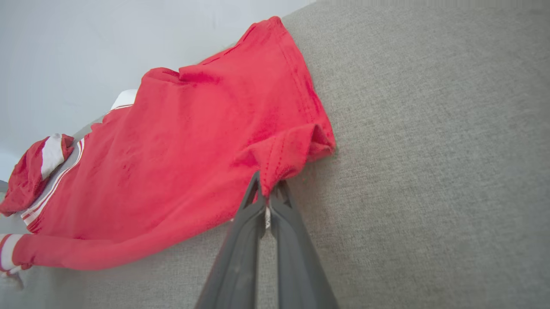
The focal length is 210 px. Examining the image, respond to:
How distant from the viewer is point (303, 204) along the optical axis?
0.147m

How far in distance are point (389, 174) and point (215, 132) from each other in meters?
0.165

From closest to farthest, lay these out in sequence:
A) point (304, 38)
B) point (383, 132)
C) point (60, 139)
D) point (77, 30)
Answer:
1. point (383, 132)
2. point (304, 38)
3. point (60, 139)
4. point (77, 30)

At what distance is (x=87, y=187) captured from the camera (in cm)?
27.4

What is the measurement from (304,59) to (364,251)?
7.91 inches

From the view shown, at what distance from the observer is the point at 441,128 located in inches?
5.22

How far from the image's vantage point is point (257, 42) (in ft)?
0.920

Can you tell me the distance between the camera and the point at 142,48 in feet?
1.777

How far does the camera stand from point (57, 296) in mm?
216

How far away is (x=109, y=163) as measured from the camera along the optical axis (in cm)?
27.2

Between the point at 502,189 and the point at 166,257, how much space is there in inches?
9.17

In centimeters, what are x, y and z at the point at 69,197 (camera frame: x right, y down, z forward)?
(-29.6, 4.0, 29.4)

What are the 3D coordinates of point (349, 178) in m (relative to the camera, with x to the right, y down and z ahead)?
(0.051, 0.006, 0.142)

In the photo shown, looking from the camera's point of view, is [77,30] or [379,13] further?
[77,30]

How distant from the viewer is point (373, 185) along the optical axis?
0.440 feet

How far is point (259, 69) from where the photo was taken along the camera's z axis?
240 millimetres

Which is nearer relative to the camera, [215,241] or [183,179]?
[215,241]

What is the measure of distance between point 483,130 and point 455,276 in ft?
0.289

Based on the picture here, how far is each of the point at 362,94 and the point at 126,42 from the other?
0.636 metres

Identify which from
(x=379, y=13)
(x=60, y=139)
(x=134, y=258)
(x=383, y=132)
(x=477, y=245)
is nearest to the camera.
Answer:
(x=477, y=245)

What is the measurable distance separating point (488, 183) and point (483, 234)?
0.095ft

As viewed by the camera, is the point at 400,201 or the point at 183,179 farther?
the point at 183,179

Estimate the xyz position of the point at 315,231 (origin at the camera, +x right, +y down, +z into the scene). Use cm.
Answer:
(2.7, 4.0, 13.6)
